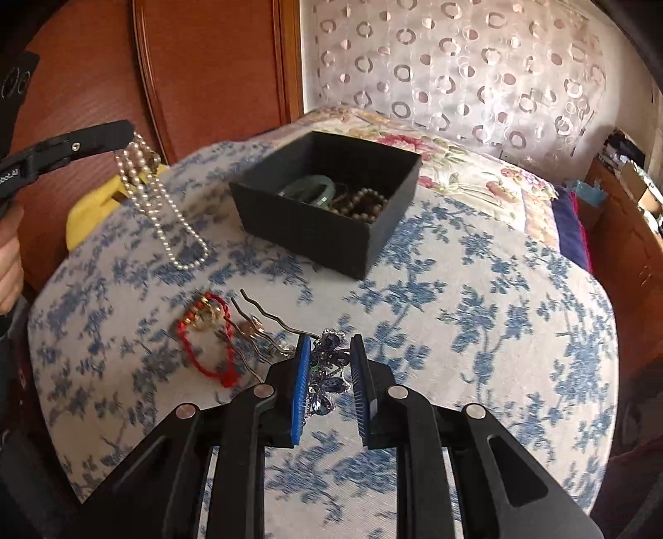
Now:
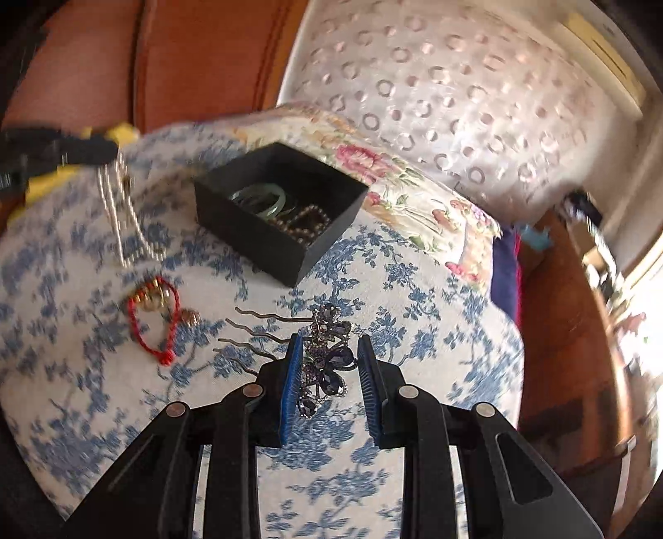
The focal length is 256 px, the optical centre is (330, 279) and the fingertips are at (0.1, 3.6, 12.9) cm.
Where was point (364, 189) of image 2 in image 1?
[416, 159]
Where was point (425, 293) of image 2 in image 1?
[507, 262]
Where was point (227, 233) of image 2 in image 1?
[278, 234]
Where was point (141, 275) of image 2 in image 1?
[189, 296]
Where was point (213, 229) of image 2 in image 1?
[262, 235]
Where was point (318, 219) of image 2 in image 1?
[375, 202]
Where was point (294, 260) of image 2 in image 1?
[359, 245]
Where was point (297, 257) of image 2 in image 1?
[361, 241]
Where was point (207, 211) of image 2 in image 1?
[251, 214]
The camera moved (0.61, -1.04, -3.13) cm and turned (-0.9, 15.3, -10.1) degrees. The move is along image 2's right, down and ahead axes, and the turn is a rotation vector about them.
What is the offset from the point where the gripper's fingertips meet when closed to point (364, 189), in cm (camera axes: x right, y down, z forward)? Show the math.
In image 1: (416, 159)
Lens distortion: too large to triangulate
Depth by eye: about 25.9 cm
Right of the camera: about 3.6 cm
Down from the camera: about -9.6 cm
Offset = (right, down, depth) - fingertips = (3.6, -9.6, 25.9) - (0.1, 3.6, 12.9) = (3.5, -13.2, 13.0) cm
Would closing now pinch that exact spot? no
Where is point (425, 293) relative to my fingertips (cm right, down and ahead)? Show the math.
In image 1: (507, 262)
Lens distortion: too large to triangulate
Depth by eye: about 27.4 cm
Right of the camera: about 10.8 cm
Down from the camera: about 1.5 cm
Offset = (right, down, depth) - fingertips = (10.8, 1.5, 27.4) - (0.1, 3.6, 12.9) = (10.7, -2.1, 14.5) cm
Would closing now pinch that exact spot? no
